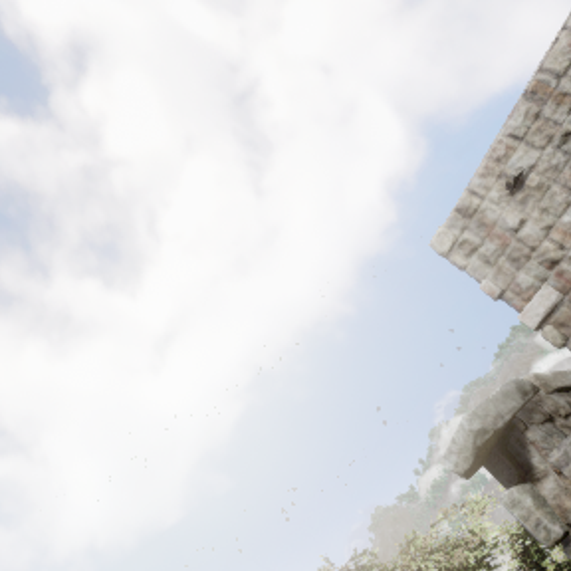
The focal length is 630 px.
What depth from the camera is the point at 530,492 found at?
4.92m

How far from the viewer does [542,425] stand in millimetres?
5343

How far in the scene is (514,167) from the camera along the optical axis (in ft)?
37.6

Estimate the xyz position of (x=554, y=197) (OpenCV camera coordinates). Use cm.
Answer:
(396, -118, 1101)

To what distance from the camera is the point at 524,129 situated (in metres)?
11.4

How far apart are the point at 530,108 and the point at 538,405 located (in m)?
6.95

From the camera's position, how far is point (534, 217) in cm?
1122

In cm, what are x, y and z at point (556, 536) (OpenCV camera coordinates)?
(185, 182, 466)

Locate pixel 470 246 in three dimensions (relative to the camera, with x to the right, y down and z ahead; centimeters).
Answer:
(306, -50, 1201)

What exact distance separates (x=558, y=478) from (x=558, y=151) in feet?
23.8

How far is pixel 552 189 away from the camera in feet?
36.2

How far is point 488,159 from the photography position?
11.8 metres

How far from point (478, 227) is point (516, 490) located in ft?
24.7

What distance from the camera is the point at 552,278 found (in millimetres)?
11000

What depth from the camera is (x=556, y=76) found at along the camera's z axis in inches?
434
